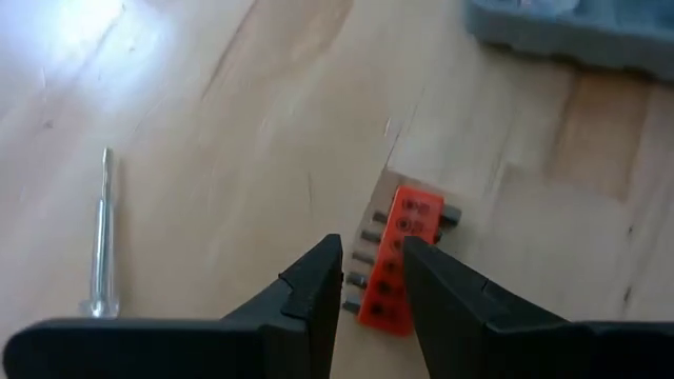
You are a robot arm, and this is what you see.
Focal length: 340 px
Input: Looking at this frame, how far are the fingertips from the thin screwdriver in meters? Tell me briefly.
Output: Around 0.109m, I'd say.
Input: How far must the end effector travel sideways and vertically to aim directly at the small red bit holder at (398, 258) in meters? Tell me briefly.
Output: Move 0.008m to the right and 0.001m down.
